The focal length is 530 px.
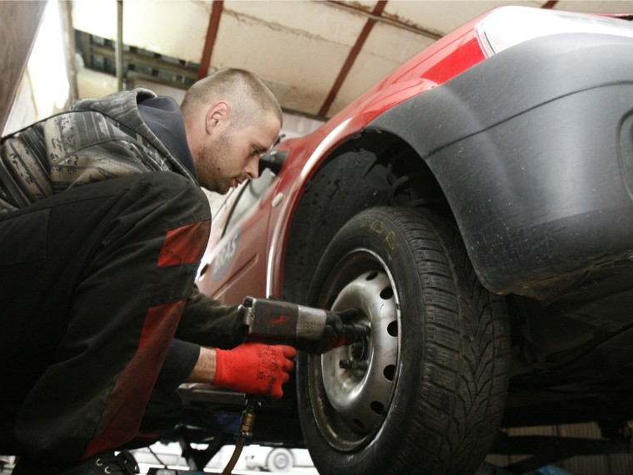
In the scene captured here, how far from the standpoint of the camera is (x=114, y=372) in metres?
0.89

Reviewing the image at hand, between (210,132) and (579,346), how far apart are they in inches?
44.0

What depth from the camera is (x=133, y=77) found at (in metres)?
4.75

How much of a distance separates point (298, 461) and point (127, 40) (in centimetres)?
352

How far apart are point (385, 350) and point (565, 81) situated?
60cm

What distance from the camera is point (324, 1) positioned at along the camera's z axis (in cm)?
395

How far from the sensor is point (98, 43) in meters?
4.47

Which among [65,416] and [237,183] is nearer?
[65,416]

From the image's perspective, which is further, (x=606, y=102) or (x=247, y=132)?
(x=247, y=132)

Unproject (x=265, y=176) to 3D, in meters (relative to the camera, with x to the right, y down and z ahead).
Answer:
(-0.20, -0.24, 2.13)

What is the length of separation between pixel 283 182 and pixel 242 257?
376 millimetres

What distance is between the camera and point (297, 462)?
12.5ft

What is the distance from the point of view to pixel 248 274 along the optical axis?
1.90m

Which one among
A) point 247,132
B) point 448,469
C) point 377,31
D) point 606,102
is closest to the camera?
point 606,102

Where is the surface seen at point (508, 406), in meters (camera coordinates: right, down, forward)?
(0.61, 0.54, 1.71)

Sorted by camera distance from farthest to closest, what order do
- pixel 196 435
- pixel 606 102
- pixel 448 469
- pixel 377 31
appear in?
pixel 377 31
pixel 196 435
pixel 448 469
pixel 606 102

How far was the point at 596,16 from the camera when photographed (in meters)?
1.13

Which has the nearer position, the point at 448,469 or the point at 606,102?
the point at 606,102

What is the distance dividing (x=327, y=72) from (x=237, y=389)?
146 inches

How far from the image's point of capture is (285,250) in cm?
160

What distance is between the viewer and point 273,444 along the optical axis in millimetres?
2298

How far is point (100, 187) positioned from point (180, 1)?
3.39 m

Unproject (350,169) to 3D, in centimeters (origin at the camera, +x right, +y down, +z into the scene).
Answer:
(10, -19, 148)
